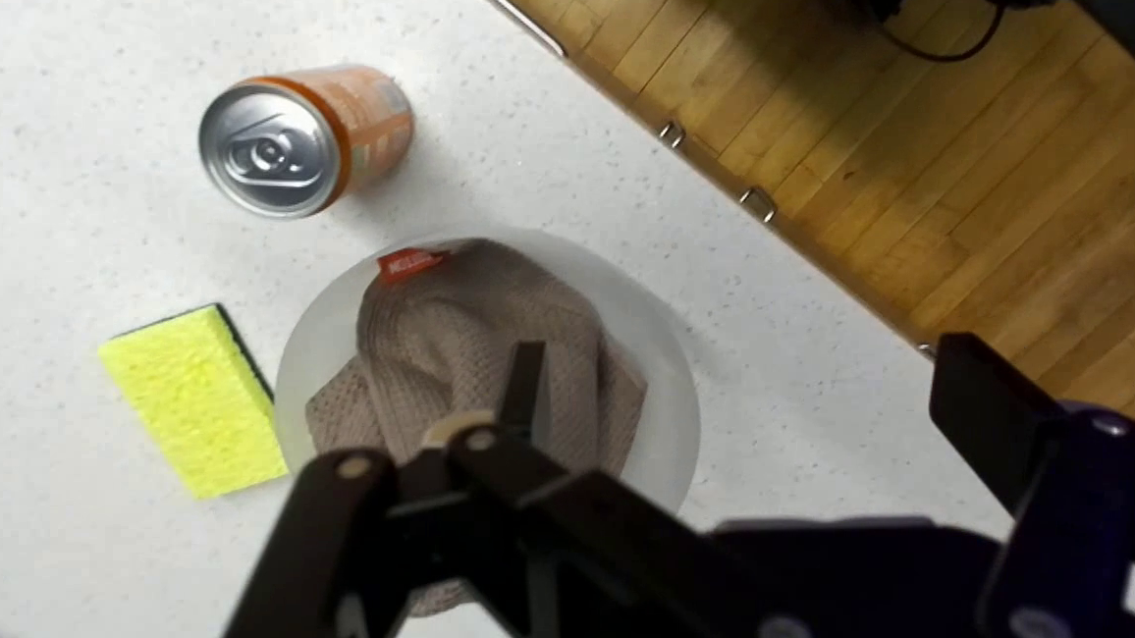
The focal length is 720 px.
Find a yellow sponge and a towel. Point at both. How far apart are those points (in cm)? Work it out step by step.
Yellow sponge: at (179, 368), depth ~ 40.9 cm
Towel: at (449, 316), depth ~ 33.6 cm
Difference in the image plane ~ 17.2 cm
Depth difference = 40.9 - 33.6 = 7.3 cm
Total distance = sqrt(difference in the image plane**2 + depth difference**2) = sqrt(17.2**2 + 7.3**2) = 18.7 cm
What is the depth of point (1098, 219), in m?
1.28
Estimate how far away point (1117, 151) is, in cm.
124.1
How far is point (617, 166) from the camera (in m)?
0.38
